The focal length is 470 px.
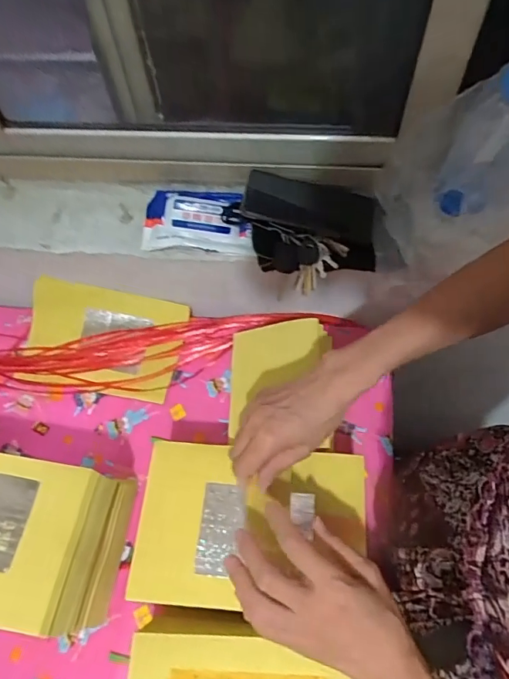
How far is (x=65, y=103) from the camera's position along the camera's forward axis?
727 mm

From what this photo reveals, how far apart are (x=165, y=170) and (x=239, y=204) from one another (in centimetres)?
11.1

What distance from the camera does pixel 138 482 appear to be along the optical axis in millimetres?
623

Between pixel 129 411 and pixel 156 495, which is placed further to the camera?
pixel 129 411

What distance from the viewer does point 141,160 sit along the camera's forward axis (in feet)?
2.064

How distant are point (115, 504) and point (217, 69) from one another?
4.081 ft

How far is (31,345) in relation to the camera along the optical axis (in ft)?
2.372

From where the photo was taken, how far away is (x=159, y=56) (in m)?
1.325

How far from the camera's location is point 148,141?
609mm

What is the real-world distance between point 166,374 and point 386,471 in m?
0.338

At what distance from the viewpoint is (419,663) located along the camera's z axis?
0.332 metres

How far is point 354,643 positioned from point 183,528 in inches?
8.61

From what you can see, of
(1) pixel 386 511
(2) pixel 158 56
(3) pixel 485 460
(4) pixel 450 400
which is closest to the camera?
(3) pixel 485 460

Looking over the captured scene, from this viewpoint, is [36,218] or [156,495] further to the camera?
[36,218]

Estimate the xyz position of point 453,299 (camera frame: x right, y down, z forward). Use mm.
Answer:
(169, -34, 395)

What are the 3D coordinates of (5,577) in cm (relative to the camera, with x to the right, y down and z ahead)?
(-24.4, 23.4, 45.7)

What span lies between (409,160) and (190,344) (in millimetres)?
388

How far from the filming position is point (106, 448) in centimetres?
64.6

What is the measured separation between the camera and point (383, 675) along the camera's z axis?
332 millimetres

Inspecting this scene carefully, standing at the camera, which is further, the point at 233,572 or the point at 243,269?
the point at 243,269

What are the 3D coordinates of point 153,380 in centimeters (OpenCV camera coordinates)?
(-15.0, 6.0, 69.1)

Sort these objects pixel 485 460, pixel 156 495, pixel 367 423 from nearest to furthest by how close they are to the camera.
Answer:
pixel 485 460
pixel 156 495
pixel 367 423

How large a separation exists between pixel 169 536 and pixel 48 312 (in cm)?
41.0
